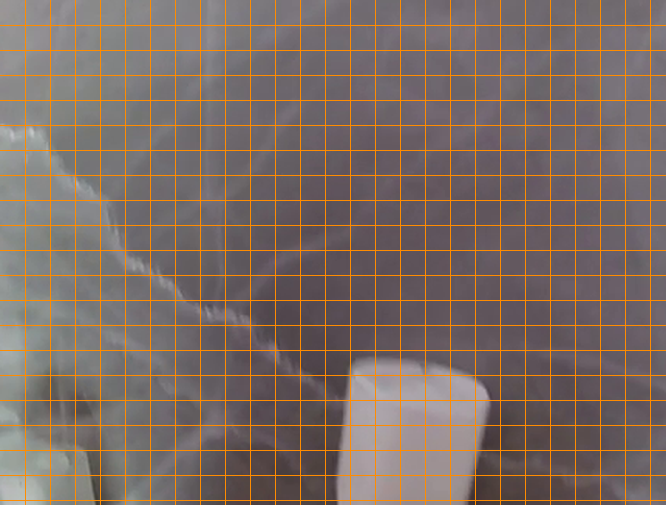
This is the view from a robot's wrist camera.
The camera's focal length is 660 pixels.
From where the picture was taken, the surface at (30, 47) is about 3.5 inches away.
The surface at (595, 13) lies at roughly 2.9 inches from the camera.
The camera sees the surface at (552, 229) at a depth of 3.0 inches.
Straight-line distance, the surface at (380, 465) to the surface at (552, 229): 1.4 inches.
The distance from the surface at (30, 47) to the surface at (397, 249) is 2.5 inches.
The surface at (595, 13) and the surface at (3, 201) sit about 3.5 inches from each other.
